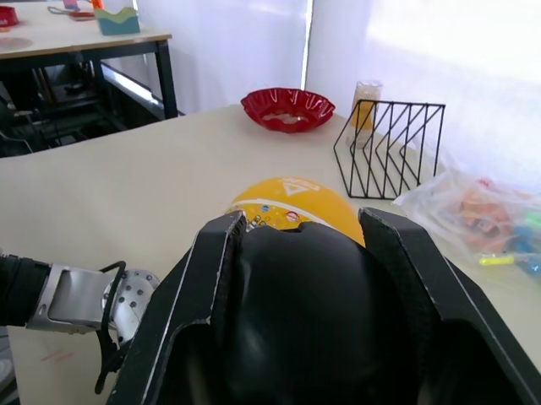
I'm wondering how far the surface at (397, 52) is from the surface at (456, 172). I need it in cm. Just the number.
35

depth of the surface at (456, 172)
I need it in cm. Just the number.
62

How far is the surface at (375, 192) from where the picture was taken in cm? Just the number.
61

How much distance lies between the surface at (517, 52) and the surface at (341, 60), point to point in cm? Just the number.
44

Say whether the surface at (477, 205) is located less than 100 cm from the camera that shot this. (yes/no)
yes

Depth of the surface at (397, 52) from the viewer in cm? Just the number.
79

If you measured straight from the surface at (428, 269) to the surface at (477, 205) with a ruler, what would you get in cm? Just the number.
57

